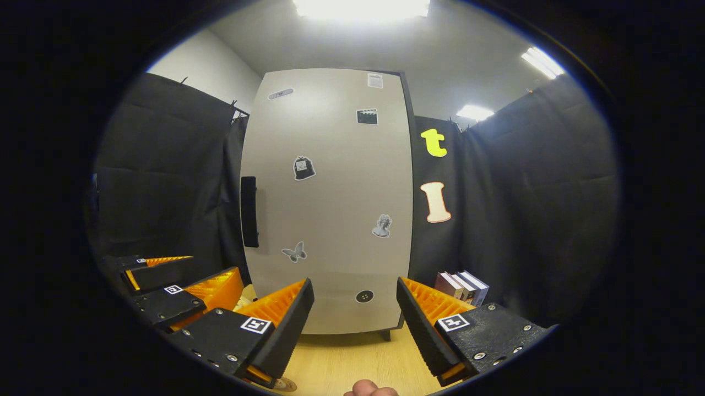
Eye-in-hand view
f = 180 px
Depth-wise, of pixel column 353, row 87 and pixel column 437, row 147, the nearer is pixel column 353, row 87.
Of pixel column 479, row 175 and the tall light-grey cabinet near column 331, row 209, the one farther from the camera is pixel column 479, row 175.
Comparing pixel column 483, row 124 and pixel column 491, row 283, the more distant object is pixel column 483, row 124.
The distance between the lens and pixel column 318, row 84 is 21.7 cm.
A straight line from pixel column 479, row 175 to pixel column 483, row 124 would be 40.7 cm long.
In camera coordinates, pixel column 408, row 299 has a depth of 10.0 cm.
